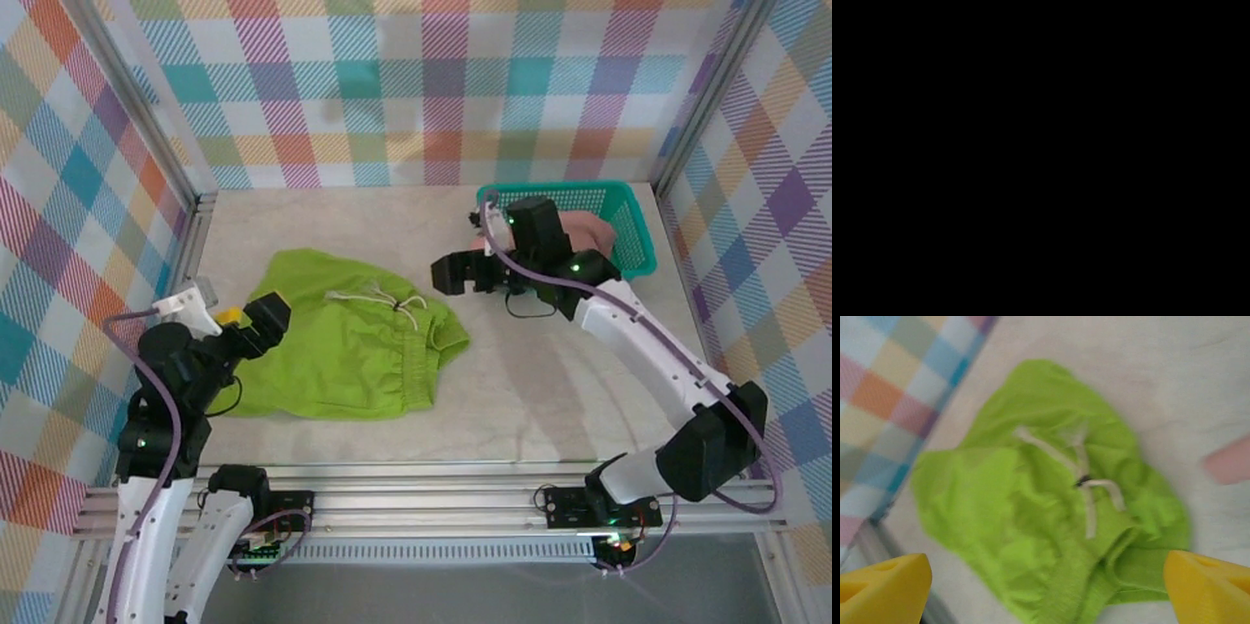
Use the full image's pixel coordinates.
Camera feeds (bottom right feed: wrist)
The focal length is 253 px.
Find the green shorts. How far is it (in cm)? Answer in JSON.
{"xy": [1045, 509], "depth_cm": 34.6}
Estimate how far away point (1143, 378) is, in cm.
38.8
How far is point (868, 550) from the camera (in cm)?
61.2
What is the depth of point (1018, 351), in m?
0.57
